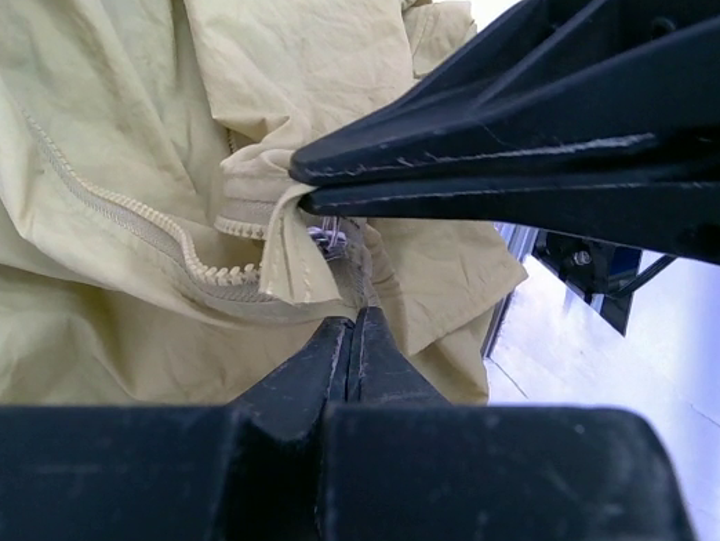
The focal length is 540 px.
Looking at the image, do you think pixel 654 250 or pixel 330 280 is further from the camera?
pixel 330 280

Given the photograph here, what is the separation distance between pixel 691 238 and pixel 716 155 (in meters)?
0.015

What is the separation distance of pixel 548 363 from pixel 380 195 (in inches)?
12.04

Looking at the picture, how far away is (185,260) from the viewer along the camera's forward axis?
0.169m

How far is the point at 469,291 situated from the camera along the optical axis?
0.324 m

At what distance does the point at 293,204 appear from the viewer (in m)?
0.129

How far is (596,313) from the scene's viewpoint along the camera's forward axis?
0.419 meters

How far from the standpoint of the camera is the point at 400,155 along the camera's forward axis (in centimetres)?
10.6

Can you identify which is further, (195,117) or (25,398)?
(195,117)

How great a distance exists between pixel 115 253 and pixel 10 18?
0.498ft

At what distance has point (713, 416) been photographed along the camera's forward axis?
463mm

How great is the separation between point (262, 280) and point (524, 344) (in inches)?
11.16

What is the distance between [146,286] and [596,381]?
342 millimetres

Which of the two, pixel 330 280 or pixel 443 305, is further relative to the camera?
pixel 443 305

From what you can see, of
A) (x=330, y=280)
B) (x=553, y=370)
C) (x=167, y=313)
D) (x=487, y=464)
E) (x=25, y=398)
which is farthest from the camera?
(x=553, y=370)

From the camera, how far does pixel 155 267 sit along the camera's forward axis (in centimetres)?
18.0

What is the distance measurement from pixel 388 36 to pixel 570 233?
25.4 cm

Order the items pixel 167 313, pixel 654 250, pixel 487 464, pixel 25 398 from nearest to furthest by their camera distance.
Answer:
pixel 487 464 < pixel 654 250 < pixel 25 398 < pixel 167 313

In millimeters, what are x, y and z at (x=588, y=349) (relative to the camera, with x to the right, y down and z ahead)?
(173, 60, 404)

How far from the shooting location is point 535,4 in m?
0.126

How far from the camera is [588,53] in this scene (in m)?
0.109

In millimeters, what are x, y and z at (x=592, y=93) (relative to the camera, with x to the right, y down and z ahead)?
(40, -30, 90)

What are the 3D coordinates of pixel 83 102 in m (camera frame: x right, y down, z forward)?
(-0.132, -0.080, 0.260)
